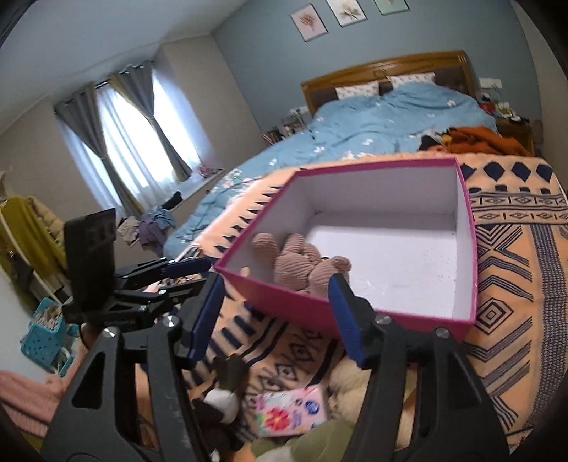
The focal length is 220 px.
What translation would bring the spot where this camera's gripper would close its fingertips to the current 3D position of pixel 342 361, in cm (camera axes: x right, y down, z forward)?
(6.2, 9.4, 3.9)

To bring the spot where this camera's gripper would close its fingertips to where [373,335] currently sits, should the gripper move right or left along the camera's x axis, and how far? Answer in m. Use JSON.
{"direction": "right", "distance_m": 0.036}

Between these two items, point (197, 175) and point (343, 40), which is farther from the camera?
point (197, 175)

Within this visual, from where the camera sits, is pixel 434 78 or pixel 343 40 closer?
pixel 434 78

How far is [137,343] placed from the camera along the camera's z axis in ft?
0.200

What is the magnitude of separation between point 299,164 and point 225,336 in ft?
3.074

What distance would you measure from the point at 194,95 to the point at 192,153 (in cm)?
74.5

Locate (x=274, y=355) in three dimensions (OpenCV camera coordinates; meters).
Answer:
(0.000, 0.173, 0.247)

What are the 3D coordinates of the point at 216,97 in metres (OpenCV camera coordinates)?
(-0.747, -1.590, 2.375)

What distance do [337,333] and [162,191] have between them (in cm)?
262.3

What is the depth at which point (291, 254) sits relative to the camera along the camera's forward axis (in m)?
0.314

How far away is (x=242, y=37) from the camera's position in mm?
1999

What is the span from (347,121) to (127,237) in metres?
2.185

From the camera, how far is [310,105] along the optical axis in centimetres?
214.8

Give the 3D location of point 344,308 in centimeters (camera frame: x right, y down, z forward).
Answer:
(3.1, 3.8, 8.9)

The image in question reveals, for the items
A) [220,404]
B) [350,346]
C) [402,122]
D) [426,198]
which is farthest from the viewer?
[402,122]

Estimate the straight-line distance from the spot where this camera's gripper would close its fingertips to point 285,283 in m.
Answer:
0.171

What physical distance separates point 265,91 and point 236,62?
2.060 feet

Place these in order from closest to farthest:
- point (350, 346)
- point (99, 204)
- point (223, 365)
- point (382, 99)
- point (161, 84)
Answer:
point (350, 346)
point (223, 365)
point (382, 99)
point (99, 204)
point (161, 84)

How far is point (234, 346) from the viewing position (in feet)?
0.923

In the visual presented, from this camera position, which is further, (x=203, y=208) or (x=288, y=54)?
(x=288, y=54)

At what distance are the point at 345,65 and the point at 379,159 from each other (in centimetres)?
185.9

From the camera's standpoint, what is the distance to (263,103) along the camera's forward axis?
2.574 metres

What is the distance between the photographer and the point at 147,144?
2131 millimetres

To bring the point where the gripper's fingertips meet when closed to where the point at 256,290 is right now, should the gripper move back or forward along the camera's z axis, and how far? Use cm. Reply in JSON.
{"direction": "forward", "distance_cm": 11.7}

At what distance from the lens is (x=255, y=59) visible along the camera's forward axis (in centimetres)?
216.3

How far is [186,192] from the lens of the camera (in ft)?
7.631
